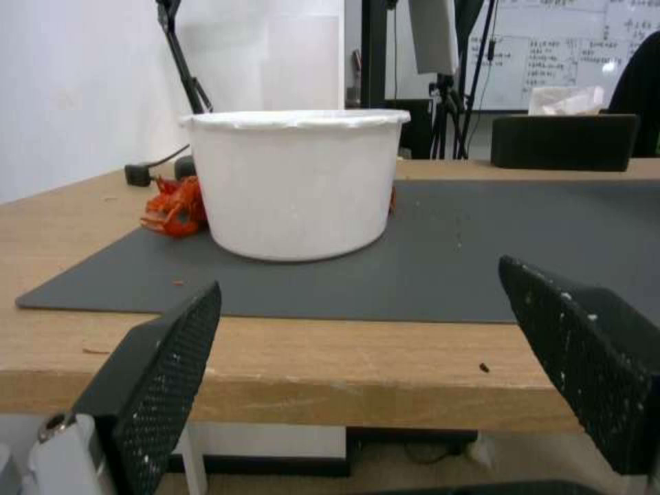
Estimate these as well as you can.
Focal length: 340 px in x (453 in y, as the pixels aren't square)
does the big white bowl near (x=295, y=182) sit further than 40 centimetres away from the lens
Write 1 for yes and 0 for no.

0

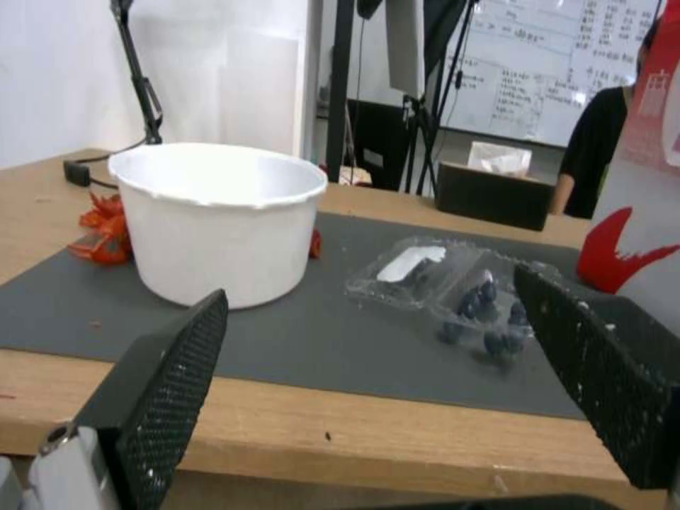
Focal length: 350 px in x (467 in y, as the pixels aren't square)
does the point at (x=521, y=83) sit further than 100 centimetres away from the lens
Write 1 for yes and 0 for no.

1

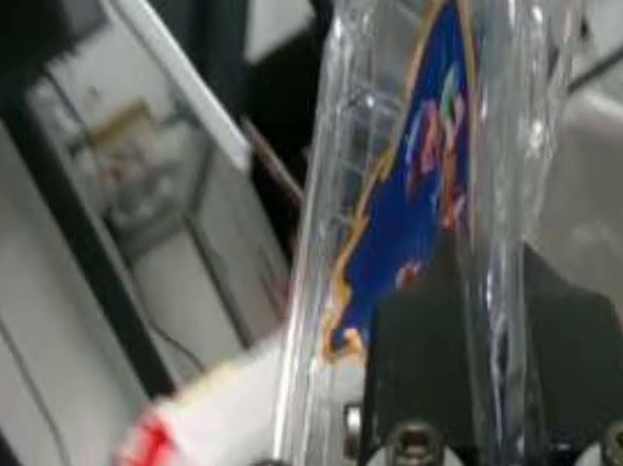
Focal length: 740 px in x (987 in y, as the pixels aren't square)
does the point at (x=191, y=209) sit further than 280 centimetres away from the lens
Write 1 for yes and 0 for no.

0

